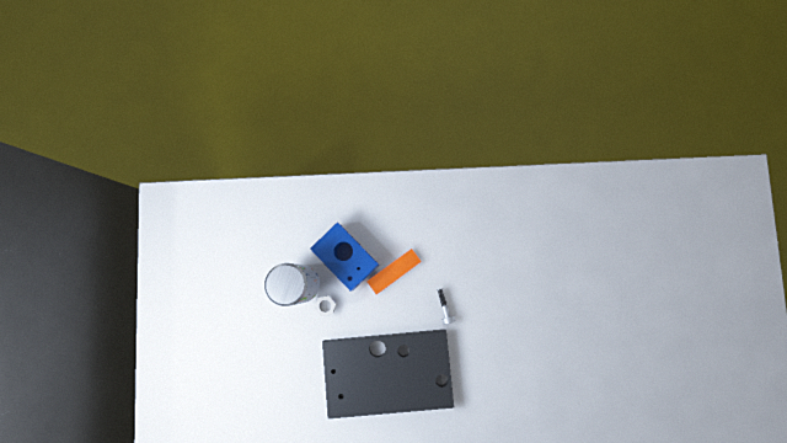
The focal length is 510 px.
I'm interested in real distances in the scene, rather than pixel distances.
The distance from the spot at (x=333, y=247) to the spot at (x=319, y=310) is 11 centimeters.
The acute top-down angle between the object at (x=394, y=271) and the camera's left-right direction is 36°.
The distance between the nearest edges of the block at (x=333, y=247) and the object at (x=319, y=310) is 3 centimeters.
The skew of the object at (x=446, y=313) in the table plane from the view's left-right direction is 75°.
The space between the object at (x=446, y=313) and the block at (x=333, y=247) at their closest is 11 centimeters.
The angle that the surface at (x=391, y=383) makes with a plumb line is 90°.
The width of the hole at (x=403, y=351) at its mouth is 2 centimeters.
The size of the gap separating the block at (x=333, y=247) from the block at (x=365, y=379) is 8 centimeters.
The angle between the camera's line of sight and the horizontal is 83°.
